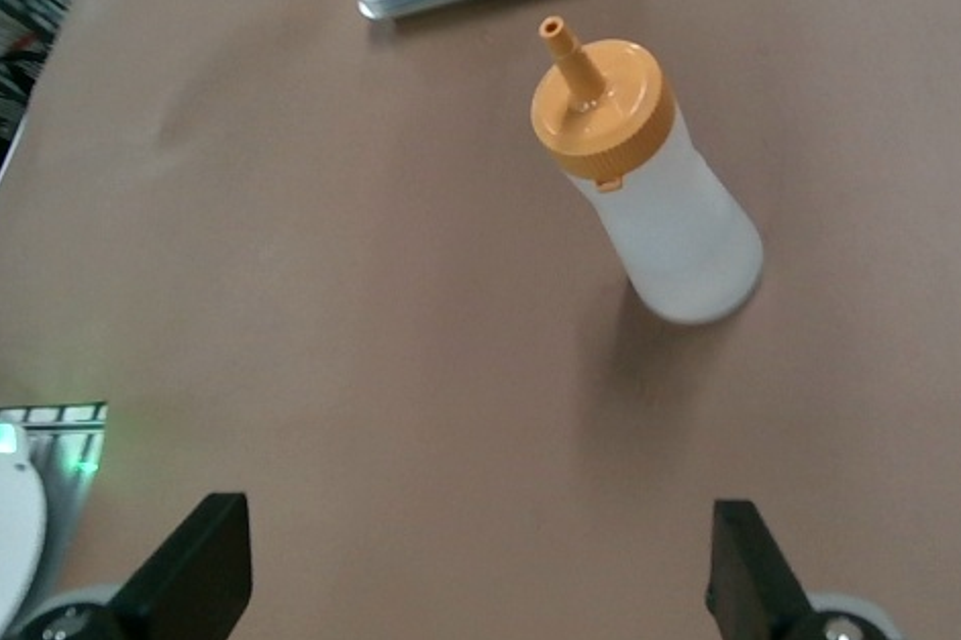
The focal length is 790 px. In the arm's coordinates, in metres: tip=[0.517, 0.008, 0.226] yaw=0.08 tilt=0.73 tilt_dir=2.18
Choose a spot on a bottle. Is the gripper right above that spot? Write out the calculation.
Bottle: at (604, 113)
Going straight down, the gripper lands at: (731, 585)
Offset right in the image ≈ 0.008 m (measured in the arm's xy plane; from this camera angle, the point appears left of the landing spot)
Offset up in the image ≈ 0.151 m
Image right, in the arm's axes = (cos(yaw), sin(yaw)) = (cos(0.08), sin(0.08)) = (0.997, 0.080)
Image up, in the arm's axes = (-sin(yaw), cos(yaw)) = (-0.080, 0.997)
Move = offset right * image right + offset up * image up = 0.008 * (0.997, 0.080) + 0.151 * (-0.080, 0.997) = (-0.004, 0.151) m
New position = tip + move = (0.517, 0.008) + (-0.004, 0.151) = (0.513, 0.159) m
Length of the move = sqrt((-0.004)^2 + 0.151^2) = 0.151 m
Lined up (within 0.02 m)? 0.151 >= 0.02, so no
